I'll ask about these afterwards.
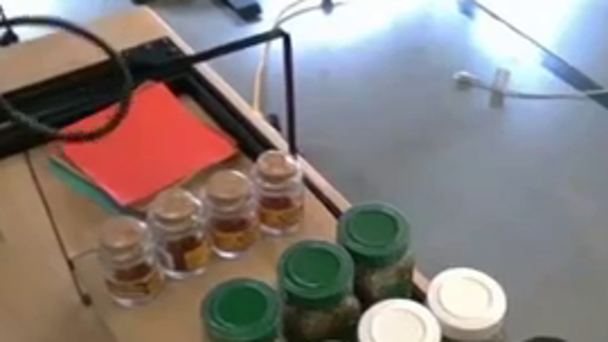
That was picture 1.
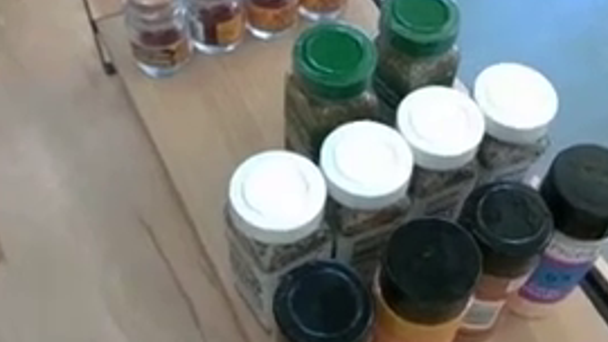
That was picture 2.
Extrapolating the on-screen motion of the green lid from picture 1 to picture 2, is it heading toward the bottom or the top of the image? the top
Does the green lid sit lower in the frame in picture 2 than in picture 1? no
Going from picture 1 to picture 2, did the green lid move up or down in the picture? up
